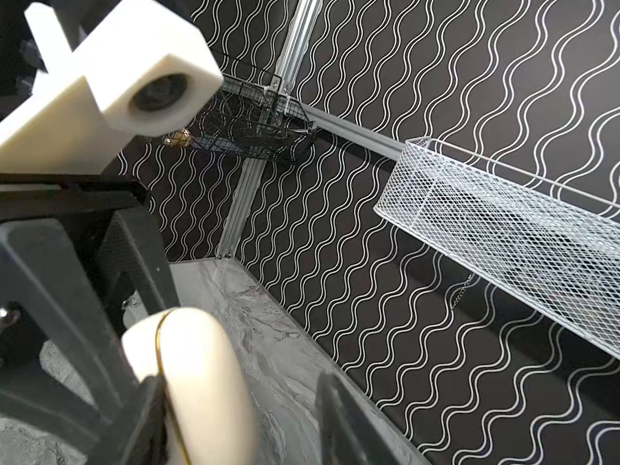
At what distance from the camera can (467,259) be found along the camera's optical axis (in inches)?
18.20

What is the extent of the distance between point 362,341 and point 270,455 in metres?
0.291

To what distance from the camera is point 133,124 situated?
94mm

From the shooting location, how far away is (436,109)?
61.6 cm

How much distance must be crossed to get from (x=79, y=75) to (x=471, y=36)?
2.117ft

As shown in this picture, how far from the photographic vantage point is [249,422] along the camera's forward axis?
0.340 feet

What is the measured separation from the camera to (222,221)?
87.3 centimetres

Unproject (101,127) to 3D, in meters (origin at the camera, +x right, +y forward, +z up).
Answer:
(-0.073, 0.104, 0.035)

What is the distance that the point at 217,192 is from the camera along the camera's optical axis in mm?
813

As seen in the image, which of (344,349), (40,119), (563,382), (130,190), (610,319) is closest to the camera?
(40,119)

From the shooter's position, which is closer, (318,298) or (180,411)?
(180,411)

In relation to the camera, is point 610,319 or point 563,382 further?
point 563,382

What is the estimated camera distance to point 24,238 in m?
0.088

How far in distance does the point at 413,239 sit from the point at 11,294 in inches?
24.50

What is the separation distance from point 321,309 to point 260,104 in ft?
1.479

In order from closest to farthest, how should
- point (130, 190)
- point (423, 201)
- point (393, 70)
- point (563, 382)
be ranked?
point (130, 190) < point (423, 201) < point (563, 382) < point (393, 70)

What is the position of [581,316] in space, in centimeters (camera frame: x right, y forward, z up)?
(25.9, 40.2, -7.4)

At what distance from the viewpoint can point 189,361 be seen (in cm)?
9.5

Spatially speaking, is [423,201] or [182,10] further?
[423,201]

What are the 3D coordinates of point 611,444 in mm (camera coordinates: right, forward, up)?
(355, 517, -236)

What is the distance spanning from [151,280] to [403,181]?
1.498ft

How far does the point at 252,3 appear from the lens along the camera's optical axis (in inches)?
24.98

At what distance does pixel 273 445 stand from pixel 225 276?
37.0 centimetres
